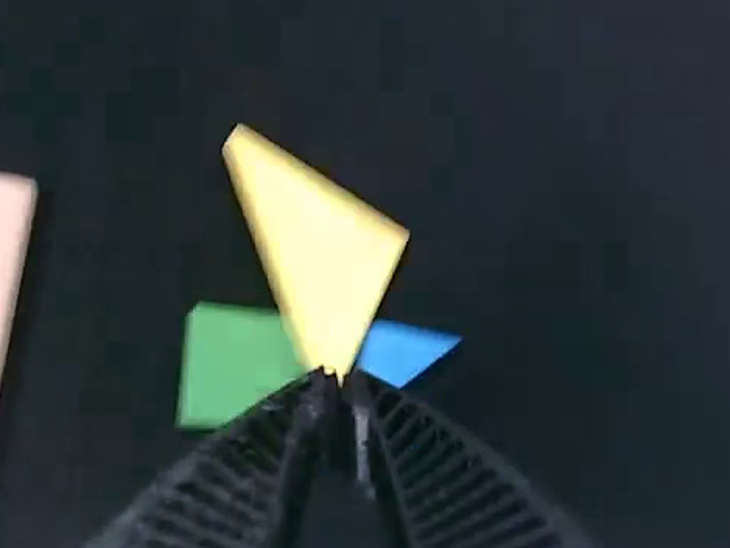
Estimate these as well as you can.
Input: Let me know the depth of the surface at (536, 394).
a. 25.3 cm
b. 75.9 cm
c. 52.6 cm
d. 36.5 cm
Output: a
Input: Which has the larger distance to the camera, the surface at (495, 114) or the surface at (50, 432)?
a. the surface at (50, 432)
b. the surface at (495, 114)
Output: b
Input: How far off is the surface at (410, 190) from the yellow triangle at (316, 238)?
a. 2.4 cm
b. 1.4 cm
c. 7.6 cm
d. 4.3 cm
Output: d
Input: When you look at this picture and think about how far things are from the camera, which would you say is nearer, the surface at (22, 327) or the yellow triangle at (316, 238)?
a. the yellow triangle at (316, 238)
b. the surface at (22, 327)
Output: b
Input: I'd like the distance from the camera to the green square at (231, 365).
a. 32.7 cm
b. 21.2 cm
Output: b
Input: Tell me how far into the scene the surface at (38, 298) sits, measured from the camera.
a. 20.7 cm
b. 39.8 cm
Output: a
